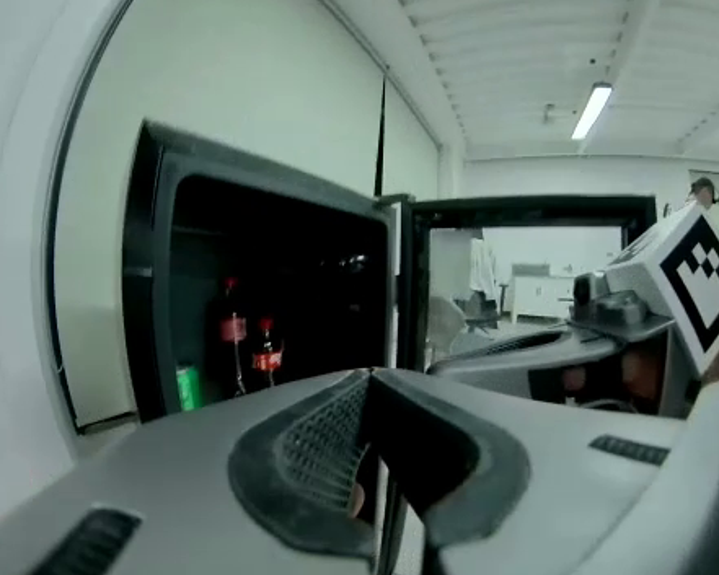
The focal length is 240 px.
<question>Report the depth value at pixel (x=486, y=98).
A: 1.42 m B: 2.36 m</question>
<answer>B: 2.36 m</answer>
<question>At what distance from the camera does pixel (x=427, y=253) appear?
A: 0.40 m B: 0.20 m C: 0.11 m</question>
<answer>A: 0.40 m</answer>
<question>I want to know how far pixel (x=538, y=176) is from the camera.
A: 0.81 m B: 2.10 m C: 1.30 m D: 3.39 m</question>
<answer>D: 3.39 m</answer>
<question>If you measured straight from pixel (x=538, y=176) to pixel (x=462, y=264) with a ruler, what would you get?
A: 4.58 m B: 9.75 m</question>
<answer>A: 4.58 m</answer>
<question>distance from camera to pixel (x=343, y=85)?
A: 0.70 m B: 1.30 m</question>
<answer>B: 1.30 m</answer>
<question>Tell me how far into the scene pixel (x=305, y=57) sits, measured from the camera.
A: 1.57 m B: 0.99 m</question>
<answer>B: 0.99 m</answer>
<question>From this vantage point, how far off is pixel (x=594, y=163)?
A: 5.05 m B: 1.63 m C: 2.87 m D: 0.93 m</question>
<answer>C: 2.87 m</answer>
